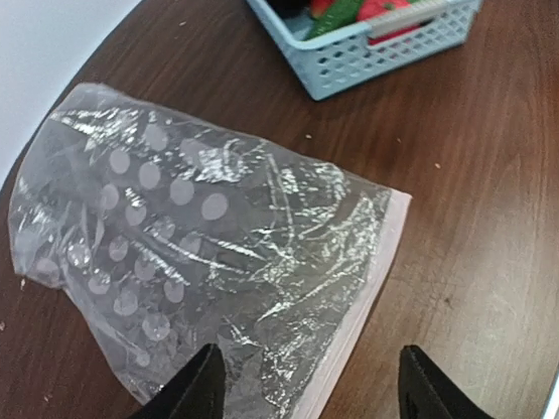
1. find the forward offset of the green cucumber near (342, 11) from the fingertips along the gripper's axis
29.8 cm
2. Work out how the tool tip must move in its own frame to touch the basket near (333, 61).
right 1.9 cm, then up 7.1 cm, then forward 23.3 cm
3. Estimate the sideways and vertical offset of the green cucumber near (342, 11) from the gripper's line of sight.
right 3.2 cm, then up 12.1 cm
